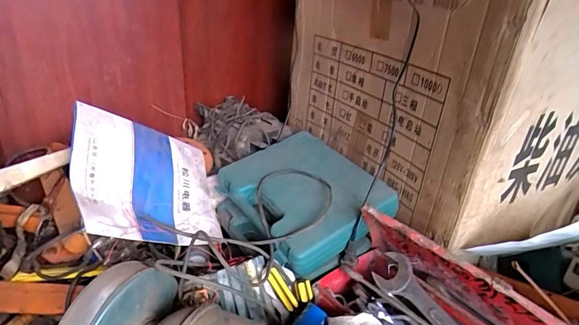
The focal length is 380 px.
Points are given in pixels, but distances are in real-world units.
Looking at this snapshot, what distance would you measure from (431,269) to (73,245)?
1.807 feet

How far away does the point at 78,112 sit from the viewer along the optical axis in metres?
0.539

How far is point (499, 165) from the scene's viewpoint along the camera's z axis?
54.1 centimetres

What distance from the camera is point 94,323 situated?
0.372 meters

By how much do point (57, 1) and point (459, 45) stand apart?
0.654 meters

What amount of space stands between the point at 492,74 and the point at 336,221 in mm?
291

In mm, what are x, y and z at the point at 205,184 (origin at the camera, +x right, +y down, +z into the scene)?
(-166, 43, 753)

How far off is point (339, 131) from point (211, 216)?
11.95 inches

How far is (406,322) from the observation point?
53.6 centimetres

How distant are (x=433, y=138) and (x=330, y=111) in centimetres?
26.4

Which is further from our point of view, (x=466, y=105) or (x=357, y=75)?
(x=357, y=75)

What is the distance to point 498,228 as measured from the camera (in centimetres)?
63.8

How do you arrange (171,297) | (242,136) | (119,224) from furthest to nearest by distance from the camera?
1. (242,136)
2. (119,224)
3. (171,297)

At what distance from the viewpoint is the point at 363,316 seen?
0.491 meters

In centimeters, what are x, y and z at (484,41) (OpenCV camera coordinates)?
(24.0, -14.9, 46.9)

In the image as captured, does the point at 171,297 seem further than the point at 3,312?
No

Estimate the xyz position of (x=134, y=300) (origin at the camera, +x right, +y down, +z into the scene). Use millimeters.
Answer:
(-169, 151, 415)

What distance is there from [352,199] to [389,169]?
0.320 ft

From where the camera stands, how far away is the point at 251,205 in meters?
0.670

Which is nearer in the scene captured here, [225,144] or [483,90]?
[483,90]

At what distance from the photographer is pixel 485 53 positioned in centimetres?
47.3

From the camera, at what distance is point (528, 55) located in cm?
45.3

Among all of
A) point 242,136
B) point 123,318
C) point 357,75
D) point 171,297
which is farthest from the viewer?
point 242,136
